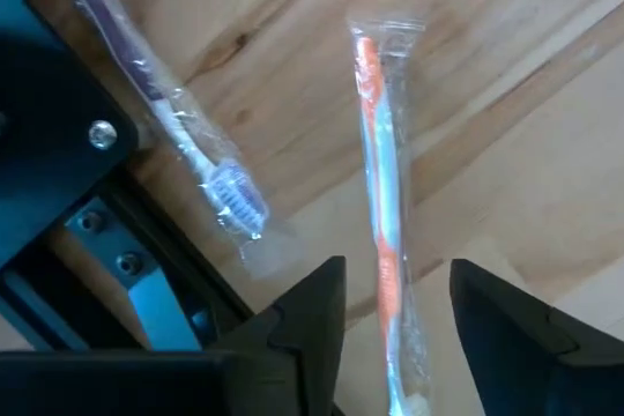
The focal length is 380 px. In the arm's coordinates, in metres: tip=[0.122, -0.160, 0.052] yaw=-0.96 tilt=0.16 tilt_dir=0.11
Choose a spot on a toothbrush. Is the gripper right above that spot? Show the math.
Toothbrush: pixel (378, 132)
Spot straight below the gripper: (378, 235)
Error right in the picture ≈ -0.001 m
Error up in the picture ≈ 0.041 m
Picture right, in the arm's axes = (cos(yaw), sin(yaw)) = (cos(-0.96), sin(-0.96)) = (0.574, -0.819)
Picture up, in the arm's axes = (-sin(yaw), cos(yaw)) = (0.819, 0.574)
Move = error right · picture right + error up · picture up = -0.001 · (0.574, -0.819) + 0.041 · (0.819, 0.574) = (0.033, 0.024) m
New position = tip + move = (0.122, -0.160) + (0.033, 0.024) = (0.155, -0.136) m
Length of the move = √(0.033² + 0.024²) = 0.041 m
Lined up (within 0.02 m)? 0.041 ≥ 0.02, so no
